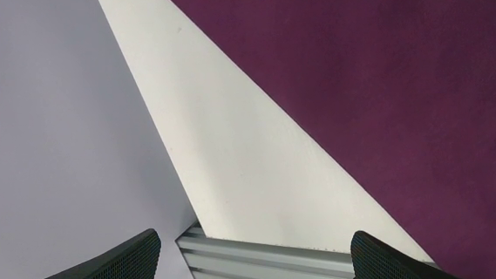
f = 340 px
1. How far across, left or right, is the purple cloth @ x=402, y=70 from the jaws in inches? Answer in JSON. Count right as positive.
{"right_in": 3.2}
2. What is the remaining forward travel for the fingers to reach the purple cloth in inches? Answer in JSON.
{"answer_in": 3.5}
